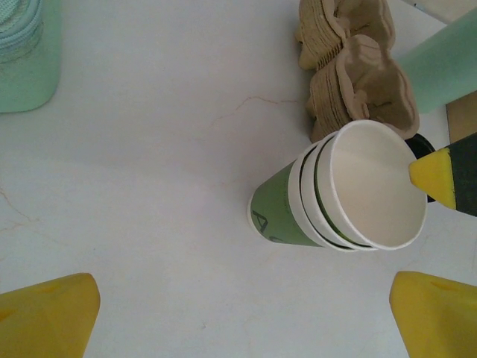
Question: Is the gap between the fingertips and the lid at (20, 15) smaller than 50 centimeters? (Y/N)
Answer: Y

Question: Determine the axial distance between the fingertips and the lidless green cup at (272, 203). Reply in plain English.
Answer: Approximately 14.1 centimeters.

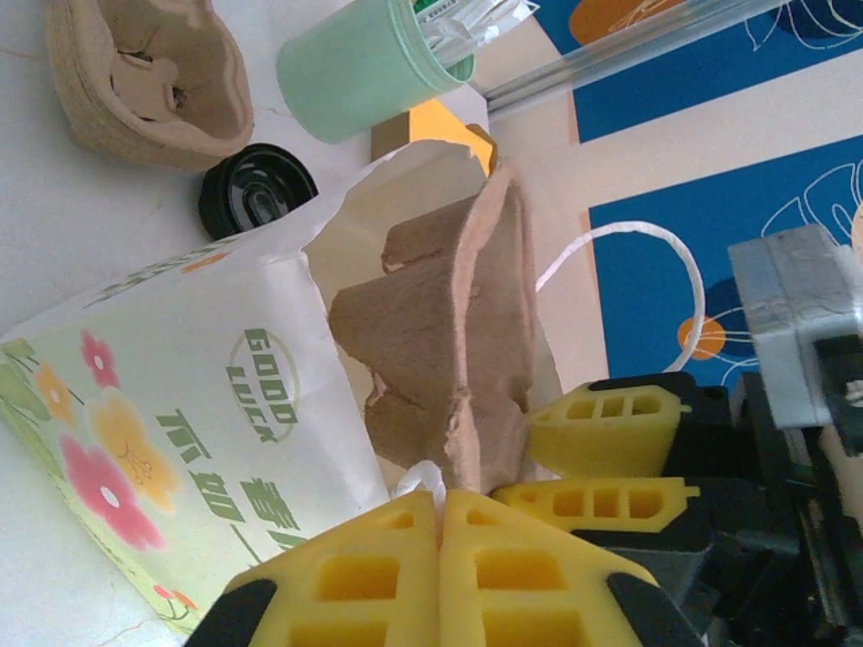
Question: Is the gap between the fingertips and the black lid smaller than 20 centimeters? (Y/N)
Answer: N

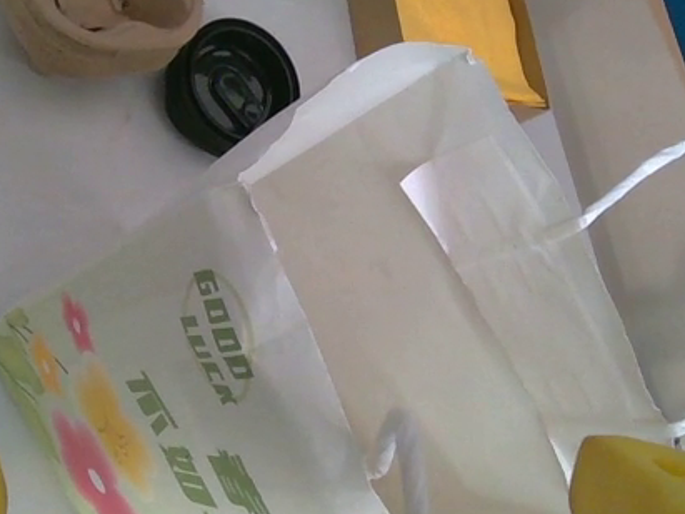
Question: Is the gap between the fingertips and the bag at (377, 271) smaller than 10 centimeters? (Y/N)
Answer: N

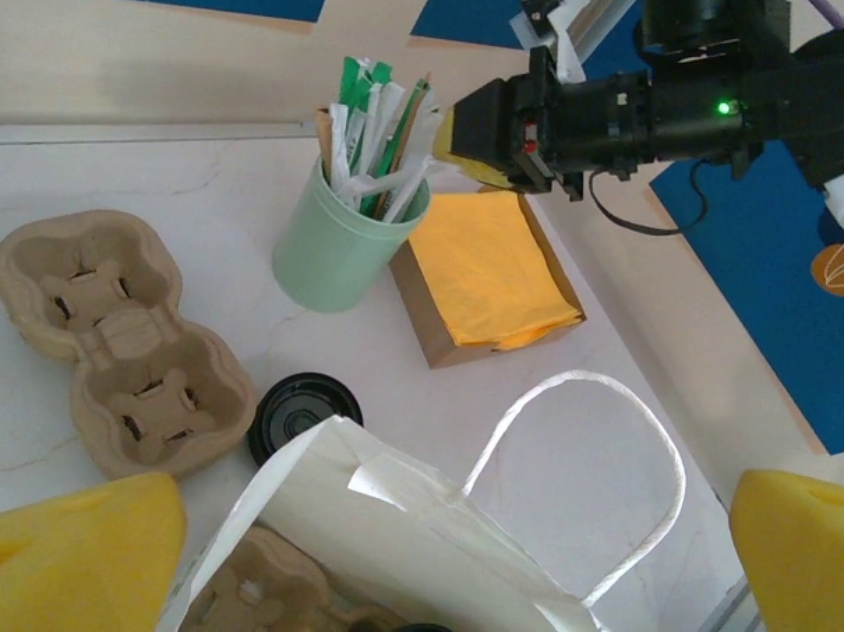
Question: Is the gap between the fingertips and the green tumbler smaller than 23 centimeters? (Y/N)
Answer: N

